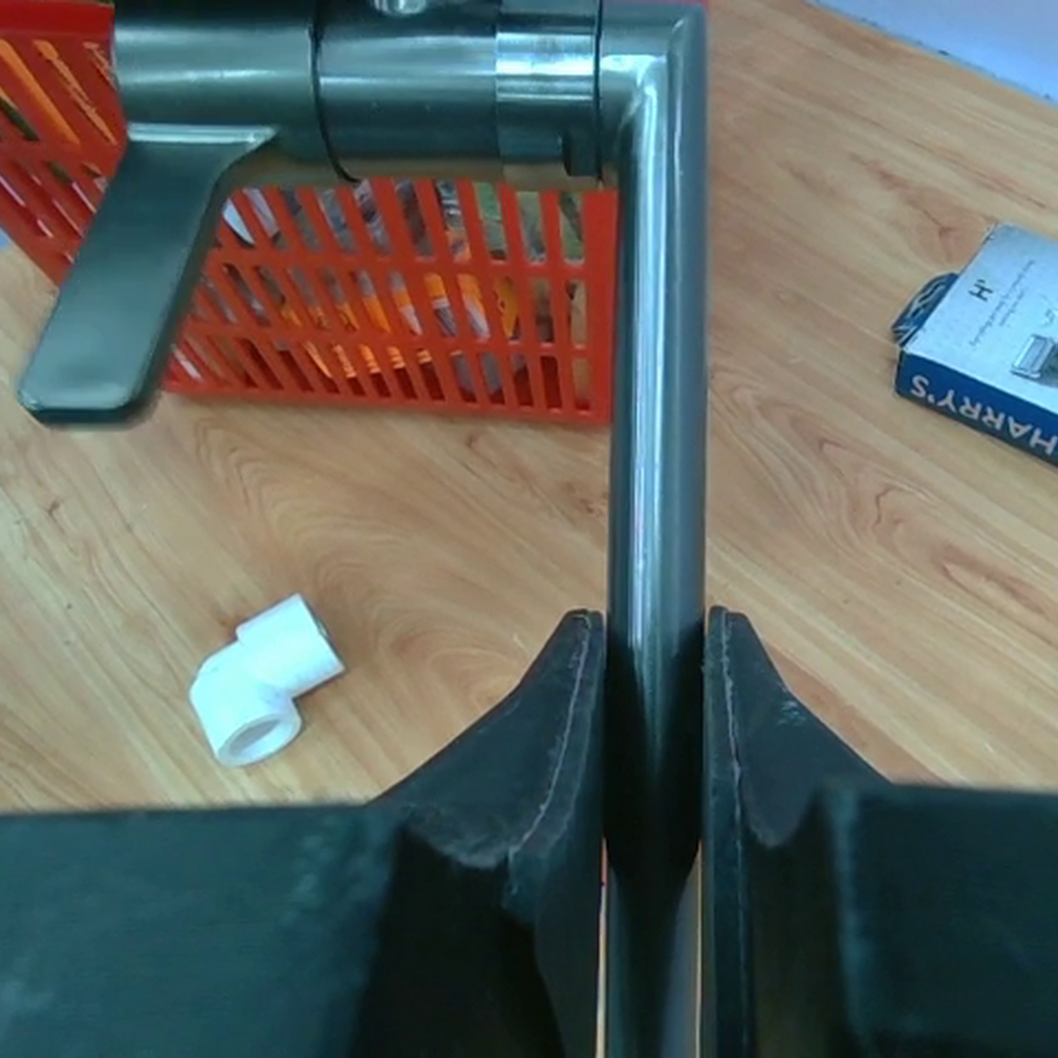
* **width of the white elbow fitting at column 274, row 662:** 5.4 cm.
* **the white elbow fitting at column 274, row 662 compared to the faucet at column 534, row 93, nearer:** The faucet.
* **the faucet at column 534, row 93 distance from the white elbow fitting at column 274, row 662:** 29.9 cm.
